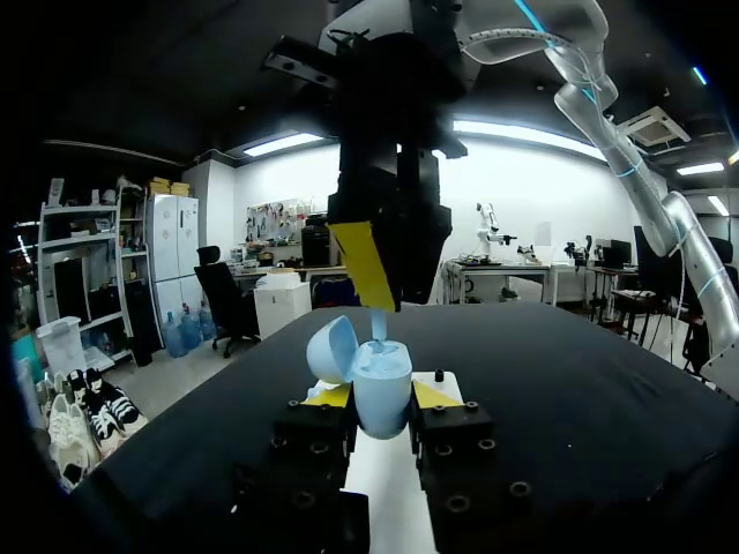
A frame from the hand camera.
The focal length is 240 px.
- Need to know the nearer one: point column 229, row 394 or the light-blue earbud case at column 383, row 375.
- the light-blue earbud case at column 383, row 375
- How far is point column 500, row 98 from me, looking through this camera in feet?
- about 6.6 feet
- How far into the scene is point column 185, row 209, counting from the camera in feet?
- about 7.6 feet
- Determine whether point column 457, row 289 is located at a distance greater than 5 feet from the camera. Yes or no?
- yes
- Point column 561, row 289 — depth in feet?
- about 9.7 feet
- point column 545, row 451 vs point column 502, row 223, which is further away
- point column 502, row 223
